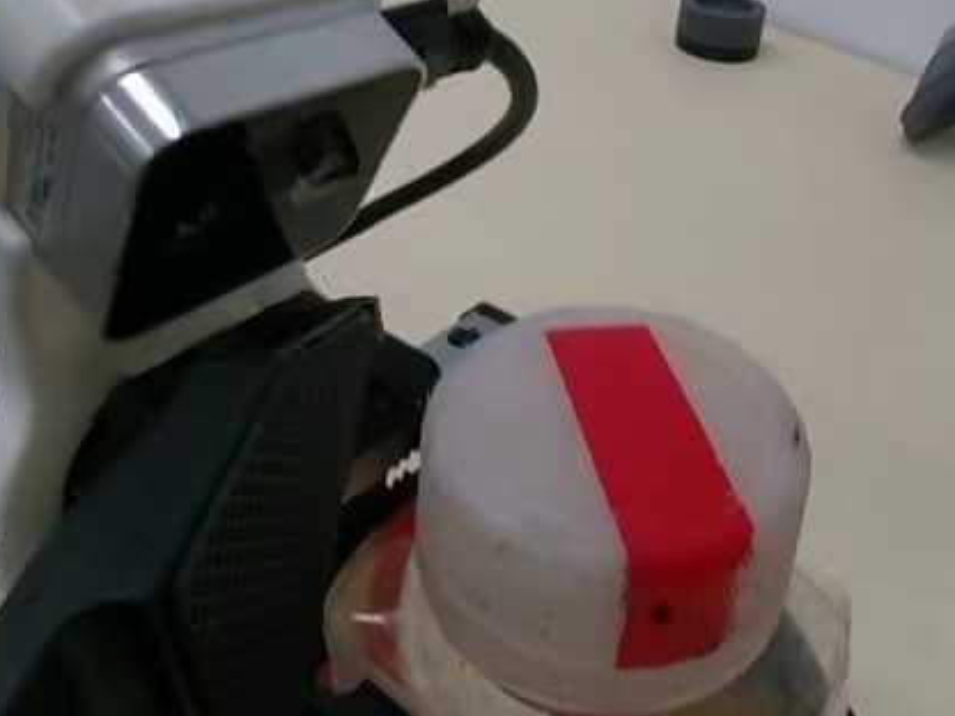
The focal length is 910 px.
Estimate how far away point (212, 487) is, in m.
0.063
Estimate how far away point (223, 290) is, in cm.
12.9
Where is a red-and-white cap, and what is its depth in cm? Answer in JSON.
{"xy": [618, 457], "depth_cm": 9.2}
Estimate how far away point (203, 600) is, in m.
0.060
